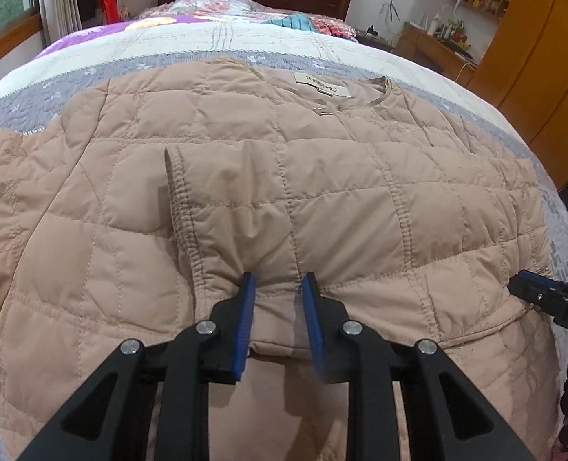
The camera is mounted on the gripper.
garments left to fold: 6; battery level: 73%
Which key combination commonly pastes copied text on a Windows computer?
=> Ctrl+V
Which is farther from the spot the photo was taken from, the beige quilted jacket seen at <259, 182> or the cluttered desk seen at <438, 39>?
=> the cluttered desk
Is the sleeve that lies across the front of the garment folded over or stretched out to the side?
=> Folded over
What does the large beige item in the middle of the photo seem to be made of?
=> It seems to be made of quilted, padded fabric.
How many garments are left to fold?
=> 6 garments
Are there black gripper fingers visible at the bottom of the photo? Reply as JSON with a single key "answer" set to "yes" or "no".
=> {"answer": "yes"}
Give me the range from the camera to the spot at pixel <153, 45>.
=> ~254 mm
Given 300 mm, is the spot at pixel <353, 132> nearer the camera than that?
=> yes
